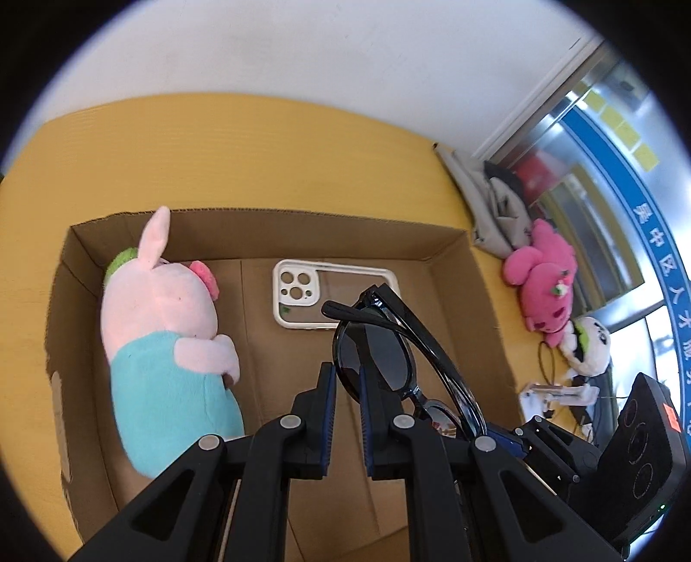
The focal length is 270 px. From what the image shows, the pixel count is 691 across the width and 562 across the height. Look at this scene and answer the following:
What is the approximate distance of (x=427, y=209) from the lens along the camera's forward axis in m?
0.46

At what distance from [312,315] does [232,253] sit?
0.341 ft

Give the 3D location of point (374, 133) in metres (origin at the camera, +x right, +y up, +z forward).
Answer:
(0.062, 0.372, 0.512)

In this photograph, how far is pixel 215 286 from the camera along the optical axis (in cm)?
19.2

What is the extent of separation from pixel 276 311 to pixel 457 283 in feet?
0.75

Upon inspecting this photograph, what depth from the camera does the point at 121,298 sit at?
12.5 cm

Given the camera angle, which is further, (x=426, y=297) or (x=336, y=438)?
(x=426, y=297)

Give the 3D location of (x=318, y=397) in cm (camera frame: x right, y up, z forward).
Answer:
(-1.1, -3.6, 9.3)

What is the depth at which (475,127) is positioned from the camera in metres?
0.59

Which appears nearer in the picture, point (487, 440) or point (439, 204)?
point (487, 440)

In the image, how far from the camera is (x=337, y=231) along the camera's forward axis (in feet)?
0.85

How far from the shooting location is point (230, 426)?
0.421 feet

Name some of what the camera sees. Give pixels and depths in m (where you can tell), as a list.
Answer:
- yellow worktop [259, 151]: 0.353 m
- cardboard box [302, 220]: 0.229 m
- pink plush [543, 281]: 0.392 m
- plush pig [163, 328]: 0.129 m
- sunglasses [380, 359]

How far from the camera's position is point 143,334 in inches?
4.78

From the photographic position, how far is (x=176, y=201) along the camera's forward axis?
0.869 feet

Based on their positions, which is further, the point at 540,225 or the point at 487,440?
the point at 540,225

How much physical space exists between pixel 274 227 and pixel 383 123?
1.733ft

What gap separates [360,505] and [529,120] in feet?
3.29
